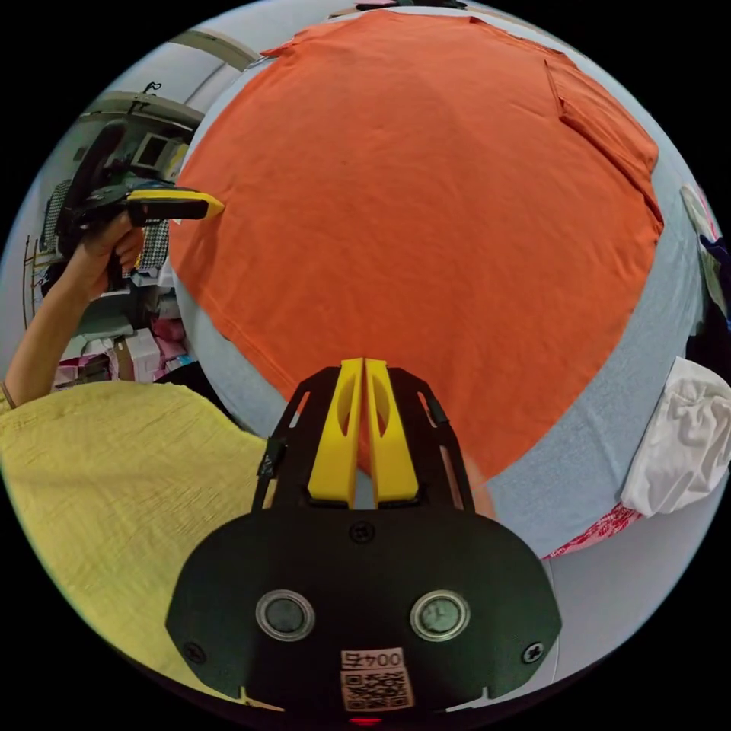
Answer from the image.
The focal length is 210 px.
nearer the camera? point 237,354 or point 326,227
point 326,227
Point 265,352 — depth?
24.2 cm
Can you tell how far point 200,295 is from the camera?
25.6 cm
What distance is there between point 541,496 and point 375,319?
30.3 cm
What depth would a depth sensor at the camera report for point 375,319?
19.5 cm
